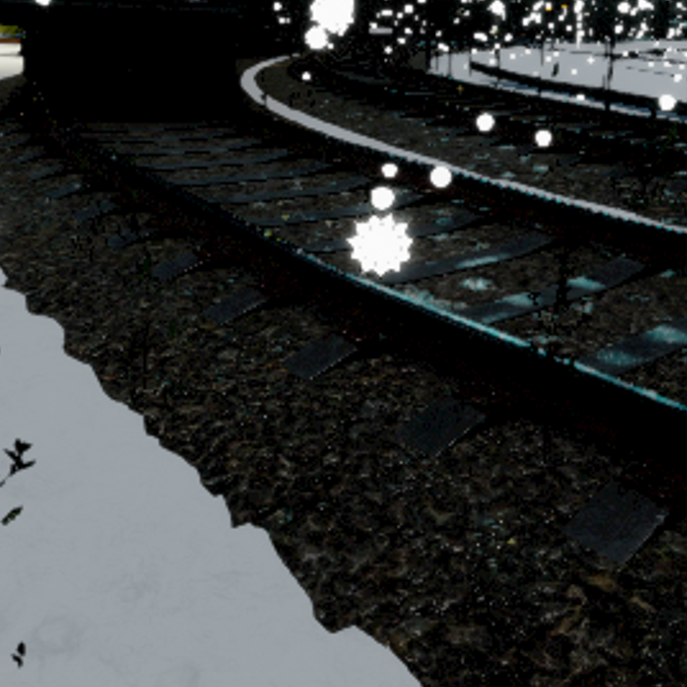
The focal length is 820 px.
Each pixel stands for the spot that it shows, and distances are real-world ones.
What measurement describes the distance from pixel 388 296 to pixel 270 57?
2403 cm

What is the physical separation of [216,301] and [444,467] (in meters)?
1.95

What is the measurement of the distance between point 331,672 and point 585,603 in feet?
2.22

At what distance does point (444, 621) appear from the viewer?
226 cm

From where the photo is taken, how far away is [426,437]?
2989 millimetres

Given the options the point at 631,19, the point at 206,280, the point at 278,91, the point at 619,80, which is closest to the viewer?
the point at 206,280

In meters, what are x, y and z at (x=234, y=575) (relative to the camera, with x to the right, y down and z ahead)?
(-0.28, 0.65, 2.54)

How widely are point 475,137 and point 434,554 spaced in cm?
828

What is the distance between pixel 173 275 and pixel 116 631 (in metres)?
2.65

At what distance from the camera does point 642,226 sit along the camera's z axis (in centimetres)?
485

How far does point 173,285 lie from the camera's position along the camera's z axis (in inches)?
184

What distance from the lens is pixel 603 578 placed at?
2.27 meters

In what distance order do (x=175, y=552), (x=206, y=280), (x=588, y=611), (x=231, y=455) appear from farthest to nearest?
(x=206, y=280) > (x=231, y=455) > (x=175, y=552) > (x=588, y=611)

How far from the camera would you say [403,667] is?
7.07 ft

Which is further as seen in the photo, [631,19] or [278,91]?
[631,19]

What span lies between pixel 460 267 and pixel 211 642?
119 inches

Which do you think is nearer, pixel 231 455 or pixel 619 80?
pixel 231 455

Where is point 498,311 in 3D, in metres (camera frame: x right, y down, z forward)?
(0.82, -0.17, 4.16)

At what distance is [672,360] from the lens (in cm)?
358

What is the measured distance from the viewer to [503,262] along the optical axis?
5010 mm

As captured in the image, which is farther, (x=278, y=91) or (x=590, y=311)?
(x=278, y=91)

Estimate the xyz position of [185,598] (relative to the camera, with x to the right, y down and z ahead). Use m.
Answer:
(-0.40, 0.68, 2.45)

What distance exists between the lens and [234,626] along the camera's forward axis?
2.34 meters
